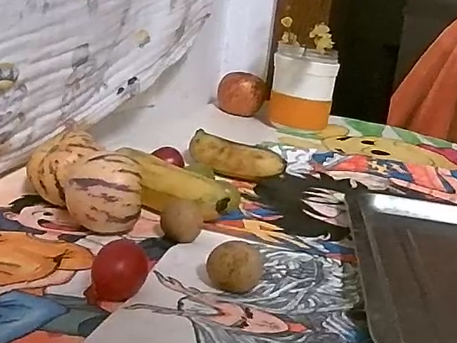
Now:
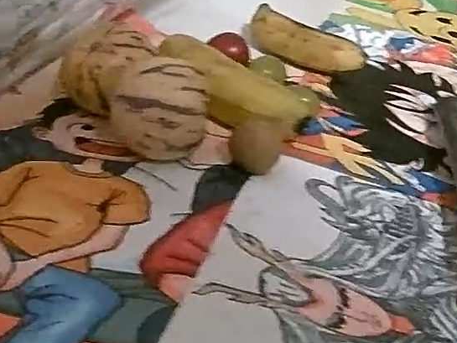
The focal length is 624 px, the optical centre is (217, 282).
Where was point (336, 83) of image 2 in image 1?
[260, 187]
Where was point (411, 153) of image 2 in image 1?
[320, 230]
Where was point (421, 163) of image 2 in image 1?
[328, 236]
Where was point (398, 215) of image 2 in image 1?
[302, 266]
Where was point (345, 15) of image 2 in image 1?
[275, 142]
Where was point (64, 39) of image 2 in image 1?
[30, 148]
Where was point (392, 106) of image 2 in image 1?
[308, 201]
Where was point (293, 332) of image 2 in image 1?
[202, 328]
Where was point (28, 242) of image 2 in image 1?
out of view
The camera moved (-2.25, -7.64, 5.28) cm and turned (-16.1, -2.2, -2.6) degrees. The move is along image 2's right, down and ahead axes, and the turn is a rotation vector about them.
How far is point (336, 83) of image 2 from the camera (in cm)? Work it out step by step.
Match in image 1: (260, 187)
Lens distortion: too large to triangulate
Estimated depth ≈ 42.1 cm
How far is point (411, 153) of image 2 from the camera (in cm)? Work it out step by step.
Match in image 1: (320, 230)
Lens distortion: too large to triangulate
Estimated depth ≈ 35.8 cm
